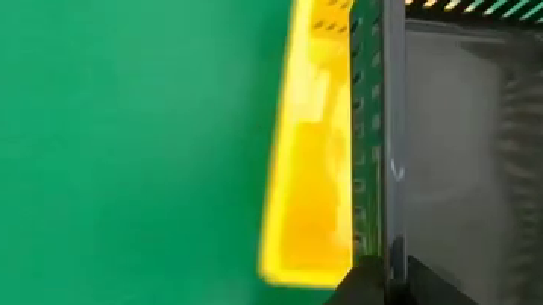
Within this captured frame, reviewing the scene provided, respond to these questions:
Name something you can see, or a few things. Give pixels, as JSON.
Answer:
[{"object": "yellow basket", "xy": [304, 143]}]

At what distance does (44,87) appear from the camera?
26.7cm

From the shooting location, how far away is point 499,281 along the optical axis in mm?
169

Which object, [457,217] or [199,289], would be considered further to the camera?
[199,289]

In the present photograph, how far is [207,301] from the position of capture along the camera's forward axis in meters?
0.271

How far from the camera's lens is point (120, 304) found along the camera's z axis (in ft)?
0.866

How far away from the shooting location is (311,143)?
0.276 metres

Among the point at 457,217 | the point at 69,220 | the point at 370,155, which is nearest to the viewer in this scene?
the point at 370,155

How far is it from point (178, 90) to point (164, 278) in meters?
0.101

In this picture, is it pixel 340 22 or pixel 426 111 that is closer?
pixel 426 111

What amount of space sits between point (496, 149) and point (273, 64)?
14.9 cm

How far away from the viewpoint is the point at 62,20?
0.272m

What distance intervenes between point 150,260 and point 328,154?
112 millimetres

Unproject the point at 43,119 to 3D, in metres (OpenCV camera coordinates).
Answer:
(-0.113, -0.016, 0.266)

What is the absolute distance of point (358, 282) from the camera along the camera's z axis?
0.280ft

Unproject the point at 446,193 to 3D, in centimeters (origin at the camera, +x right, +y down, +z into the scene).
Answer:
(6.3, 1.5, 16.9)

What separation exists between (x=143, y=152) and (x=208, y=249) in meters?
0.062

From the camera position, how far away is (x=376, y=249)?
0.346 feet
